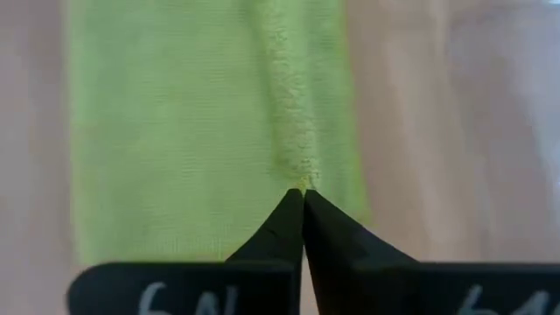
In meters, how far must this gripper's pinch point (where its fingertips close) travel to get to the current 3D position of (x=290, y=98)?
0.07

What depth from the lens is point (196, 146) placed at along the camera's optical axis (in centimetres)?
14.9

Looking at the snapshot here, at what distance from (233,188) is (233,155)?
18 millimetres

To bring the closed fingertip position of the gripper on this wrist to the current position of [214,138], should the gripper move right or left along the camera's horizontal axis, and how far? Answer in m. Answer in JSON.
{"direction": "left", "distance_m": 0.046}

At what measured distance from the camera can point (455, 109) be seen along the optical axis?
17.4cm

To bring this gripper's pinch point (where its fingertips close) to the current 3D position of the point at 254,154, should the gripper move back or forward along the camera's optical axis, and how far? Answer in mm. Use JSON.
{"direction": "forward", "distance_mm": 44}

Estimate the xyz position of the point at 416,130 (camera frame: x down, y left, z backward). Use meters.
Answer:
(-0.016, -0.081, -0.169)

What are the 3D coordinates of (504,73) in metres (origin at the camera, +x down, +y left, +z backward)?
(-0.054, -0.143, -0.179)

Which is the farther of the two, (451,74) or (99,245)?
(451,74)

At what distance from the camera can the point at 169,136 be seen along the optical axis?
0.15 metres

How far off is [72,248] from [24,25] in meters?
0.11

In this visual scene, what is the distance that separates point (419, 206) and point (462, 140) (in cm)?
5.0

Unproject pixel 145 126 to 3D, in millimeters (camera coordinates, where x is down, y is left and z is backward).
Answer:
(-16, 70, -145)

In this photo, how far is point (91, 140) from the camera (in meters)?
0.14

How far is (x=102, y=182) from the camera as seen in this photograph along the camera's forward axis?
14.1 cm

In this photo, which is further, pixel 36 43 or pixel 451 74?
pixel 451 74

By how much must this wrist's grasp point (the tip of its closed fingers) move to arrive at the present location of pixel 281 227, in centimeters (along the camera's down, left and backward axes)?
(0.0, 1.1, 3.4)

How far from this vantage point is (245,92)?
0.503ft

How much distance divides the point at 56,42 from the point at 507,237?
27.9cm

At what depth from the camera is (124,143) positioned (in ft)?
0.47

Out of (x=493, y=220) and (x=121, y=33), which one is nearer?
(x=121, y=33)

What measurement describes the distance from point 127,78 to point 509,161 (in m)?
0.23

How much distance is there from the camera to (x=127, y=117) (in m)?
0.14

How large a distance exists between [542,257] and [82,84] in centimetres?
28.9

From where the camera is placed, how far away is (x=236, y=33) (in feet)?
0.50
